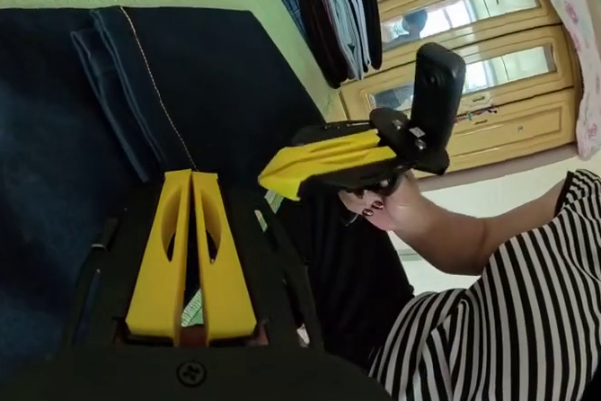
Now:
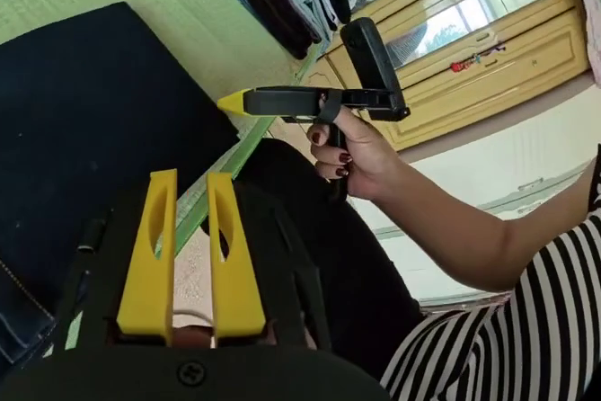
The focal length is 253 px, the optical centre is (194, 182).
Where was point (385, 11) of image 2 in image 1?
[399, 59]
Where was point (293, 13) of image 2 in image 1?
[338, 52]
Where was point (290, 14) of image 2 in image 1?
[336, 52]
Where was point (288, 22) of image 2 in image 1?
[333, 58]
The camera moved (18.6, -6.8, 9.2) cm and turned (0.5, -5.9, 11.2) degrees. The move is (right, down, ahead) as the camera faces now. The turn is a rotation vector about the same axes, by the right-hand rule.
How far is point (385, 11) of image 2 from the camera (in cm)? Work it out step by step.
In image 1: (399, 59)
Lens distortion: too large to triangulate
Depth ≈ 107.3 cm
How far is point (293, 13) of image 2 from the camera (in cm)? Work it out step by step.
In image 1: (338, 52)
Lens distortion: too large to triangulate
Depth ≈ 55.5 cm
